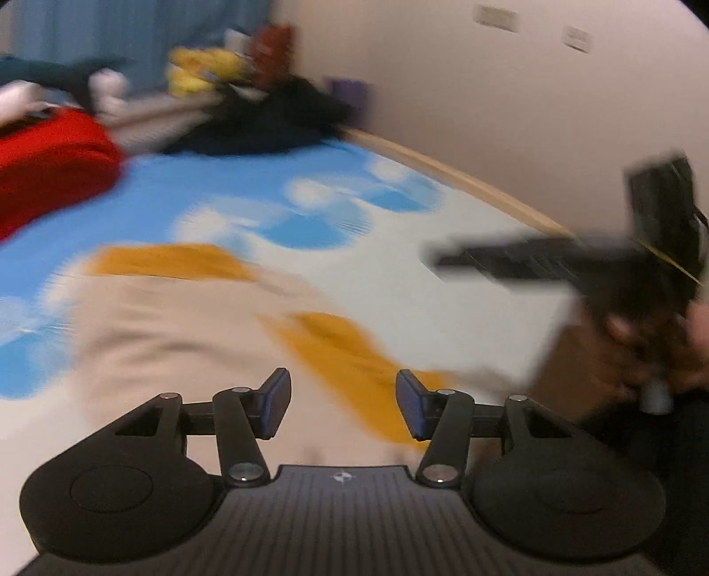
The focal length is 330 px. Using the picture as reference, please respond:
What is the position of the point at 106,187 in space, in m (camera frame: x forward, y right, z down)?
(0.739, -0.708, -0.322)

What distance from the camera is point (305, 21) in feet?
4.12

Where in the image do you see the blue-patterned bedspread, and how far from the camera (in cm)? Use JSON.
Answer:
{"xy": [309, 194], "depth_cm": 83.6}

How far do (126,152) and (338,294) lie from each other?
119.2 centimetres

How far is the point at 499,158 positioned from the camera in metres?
1.18

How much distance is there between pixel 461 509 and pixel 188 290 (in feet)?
1.41

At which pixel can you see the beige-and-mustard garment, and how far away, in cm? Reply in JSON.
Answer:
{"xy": [185, 322], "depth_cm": 36.4}

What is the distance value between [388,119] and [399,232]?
1.03 metres

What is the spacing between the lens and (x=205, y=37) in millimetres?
1514

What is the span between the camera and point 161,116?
113.8 cm

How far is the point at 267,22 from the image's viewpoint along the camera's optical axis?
1.64 meters

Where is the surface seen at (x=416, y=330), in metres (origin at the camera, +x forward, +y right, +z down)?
(0.506, 0.111, 0.053)

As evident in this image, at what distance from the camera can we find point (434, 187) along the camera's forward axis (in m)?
0.95

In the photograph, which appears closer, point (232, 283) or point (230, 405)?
point (230, 405)

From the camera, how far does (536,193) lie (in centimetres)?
112.9

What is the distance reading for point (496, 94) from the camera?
1.05 metres

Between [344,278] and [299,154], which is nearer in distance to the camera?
[344,278]

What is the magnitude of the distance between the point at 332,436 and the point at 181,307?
0.808ft

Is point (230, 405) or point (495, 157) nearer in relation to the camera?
point (230, 405)
